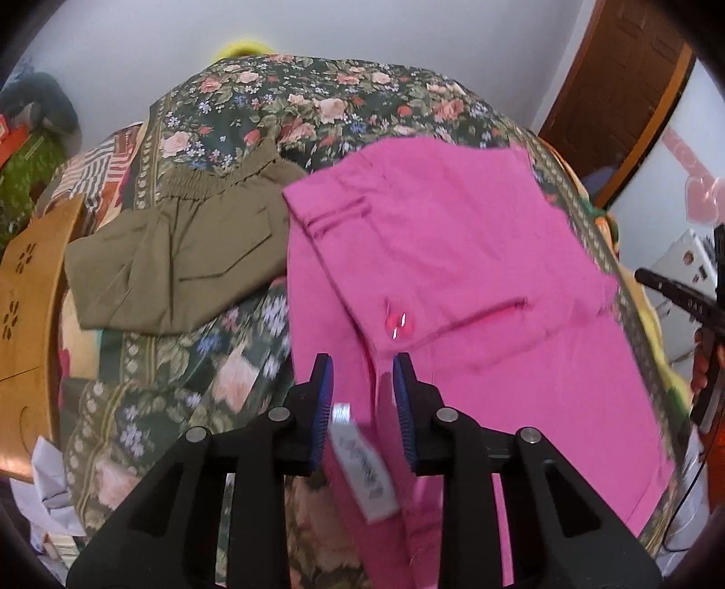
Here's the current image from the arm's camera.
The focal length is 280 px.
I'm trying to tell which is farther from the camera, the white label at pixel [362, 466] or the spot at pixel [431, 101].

I think the spot at pixel [431, 101].

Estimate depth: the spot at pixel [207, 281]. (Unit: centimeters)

Close to 24.5 cm.

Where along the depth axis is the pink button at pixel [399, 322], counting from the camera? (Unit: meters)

0.159 m, roughly.

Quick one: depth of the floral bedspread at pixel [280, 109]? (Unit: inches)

13.5 in or so.

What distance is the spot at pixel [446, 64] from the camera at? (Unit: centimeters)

Estimated at 112.9 cm.

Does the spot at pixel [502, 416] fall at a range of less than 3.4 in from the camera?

No

